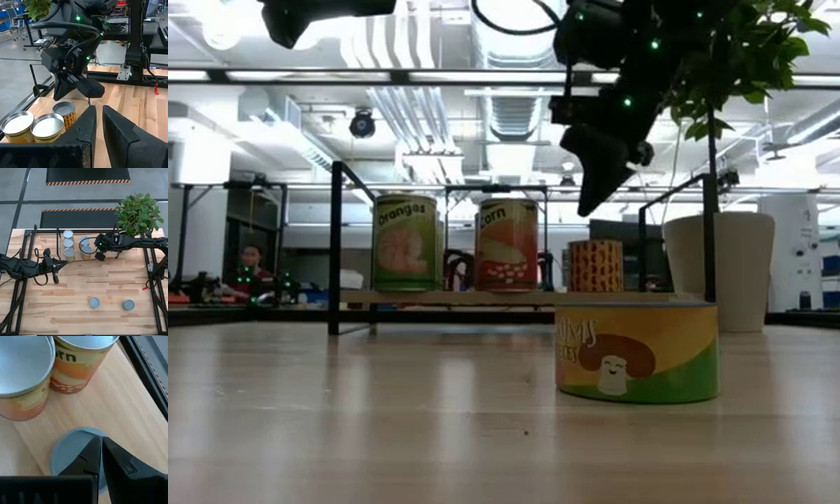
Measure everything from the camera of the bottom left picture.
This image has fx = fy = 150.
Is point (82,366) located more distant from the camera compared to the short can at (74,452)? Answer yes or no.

No

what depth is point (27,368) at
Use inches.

4.0 inches

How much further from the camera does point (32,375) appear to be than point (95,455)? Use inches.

1.1 inches

